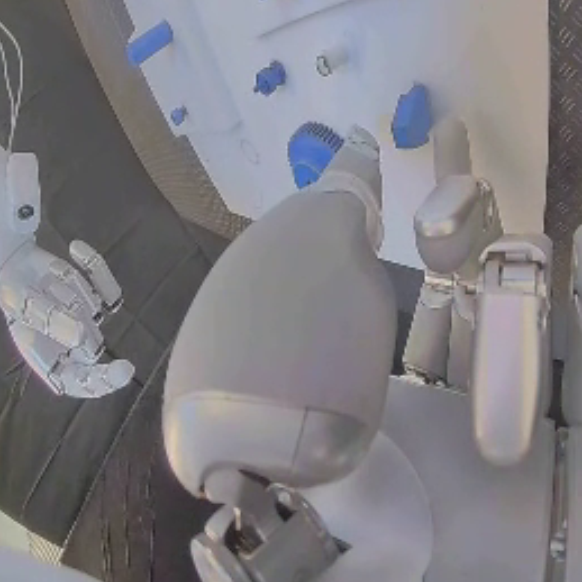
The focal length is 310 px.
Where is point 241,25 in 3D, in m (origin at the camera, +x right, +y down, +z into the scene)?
(-0.041, -0.133, 0.169)

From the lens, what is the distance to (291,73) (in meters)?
0.170

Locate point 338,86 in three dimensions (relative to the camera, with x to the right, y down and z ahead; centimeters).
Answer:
(2.2, -9.0, 15.1)

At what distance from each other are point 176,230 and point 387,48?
4.053 feet

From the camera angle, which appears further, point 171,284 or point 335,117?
point 171,284

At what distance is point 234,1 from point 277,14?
0.045m

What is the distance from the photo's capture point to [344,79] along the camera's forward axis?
144 millimetres

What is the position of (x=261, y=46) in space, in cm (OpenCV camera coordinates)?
(-2.6, -12.1, 17.0)

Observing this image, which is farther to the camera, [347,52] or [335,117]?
[335,117]

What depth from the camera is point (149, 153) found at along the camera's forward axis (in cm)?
54.9

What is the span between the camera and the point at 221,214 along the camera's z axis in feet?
1.509

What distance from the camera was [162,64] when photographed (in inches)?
10.01

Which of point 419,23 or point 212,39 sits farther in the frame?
point 212,39

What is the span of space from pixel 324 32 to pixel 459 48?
7.2cm

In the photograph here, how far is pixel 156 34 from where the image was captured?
7.89 inches

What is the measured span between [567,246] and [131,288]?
1301 mm

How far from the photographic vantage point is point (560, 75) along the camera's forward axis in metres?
0.070

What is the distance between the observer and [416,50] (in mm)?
105

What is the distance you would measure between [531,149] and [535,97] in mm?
22

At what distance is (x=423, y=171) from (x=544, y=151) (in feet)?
0.226

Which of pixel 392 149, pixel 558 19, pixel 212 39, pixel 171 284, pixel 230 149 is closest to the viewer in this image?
pixel 558 19

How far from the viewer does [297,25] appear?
0.460 ft

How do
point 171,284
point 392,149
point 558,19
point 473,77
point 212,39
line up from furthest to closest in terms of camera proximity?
1. point 171,284
2. point 212,39
3. point 392,149
4. point 473,77
5. point 558,19
